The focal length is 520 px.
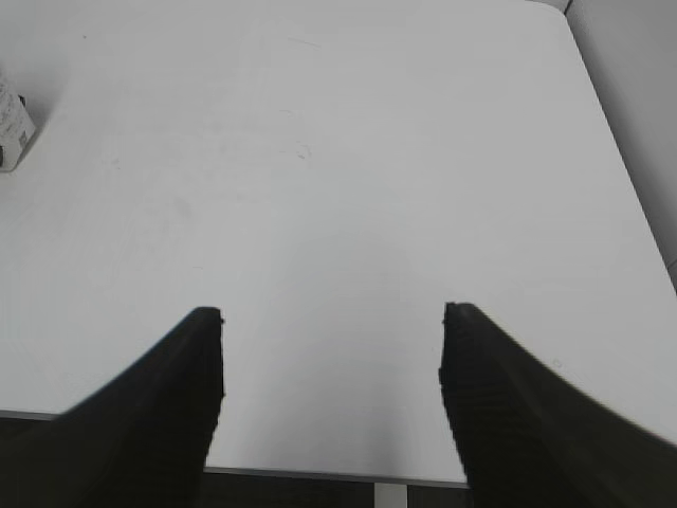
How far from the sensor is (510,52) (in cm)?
61.2

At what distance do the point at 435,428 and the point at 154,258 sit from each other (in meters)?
0.235

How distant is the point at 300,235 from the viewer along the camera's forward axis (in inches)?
16.61

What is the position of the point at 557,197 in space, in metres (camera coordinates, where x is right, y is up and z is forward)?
(0.200, 0.034, 0.481)

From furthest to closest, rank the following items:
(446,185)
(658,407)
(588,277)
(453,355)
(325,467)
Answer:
(446,185) > (588,277) > (658,407) > (325,467) > (453,355)

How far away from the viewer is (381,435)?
0.337 m

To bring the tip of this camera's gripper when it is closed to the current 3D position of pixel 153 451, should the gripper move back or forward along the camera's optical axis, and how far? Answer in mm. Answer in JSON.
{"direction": "back", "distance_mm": 43}

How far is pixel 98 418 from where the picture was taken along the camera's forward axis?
0.075 m

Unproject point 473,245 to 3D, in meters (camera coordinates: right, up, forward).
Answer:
(0.111, -0.009, 0.437)

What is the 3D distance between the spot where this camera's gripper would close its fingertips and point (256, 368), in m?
0.247

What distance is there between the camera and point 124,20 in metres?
0.559

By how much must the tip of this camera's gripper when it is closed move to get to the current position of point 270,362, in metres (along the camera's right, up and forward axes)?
(-0.047, -0.062, 0.235)

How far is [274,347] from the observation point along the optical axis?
0.363 metres

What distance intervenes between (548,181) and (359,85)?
21.2cm

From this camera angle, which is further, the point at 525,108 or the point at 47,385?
the point at 525,108

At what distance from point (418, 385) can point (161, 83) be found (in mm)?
372

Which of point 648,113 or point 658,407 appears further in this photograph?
point 648,113

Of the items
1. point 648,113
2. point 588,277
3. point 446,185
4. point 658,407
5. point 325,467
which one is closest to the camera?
point 325,467

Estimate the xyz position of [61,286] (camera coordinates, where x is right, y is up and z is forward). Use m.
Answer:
(-0.198, -0.037, 0.371)

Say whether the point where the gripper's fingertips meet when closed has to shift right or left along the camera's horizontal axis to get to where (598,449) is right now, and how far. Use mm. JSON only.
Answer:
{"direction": "right", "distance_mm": 34}

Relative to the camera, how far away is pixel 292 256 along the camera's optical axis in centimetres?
40.9

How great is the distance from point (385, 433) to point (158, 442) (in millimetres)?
281

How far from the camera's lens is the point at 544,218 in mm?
464

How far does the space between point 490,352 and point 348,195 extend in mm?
364

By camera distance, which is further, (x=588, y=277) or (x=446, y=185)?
(x=446, y=185)

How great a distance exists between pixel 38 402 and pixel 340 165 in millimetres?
291

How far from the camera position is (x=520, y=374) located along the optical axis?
0.087 meters
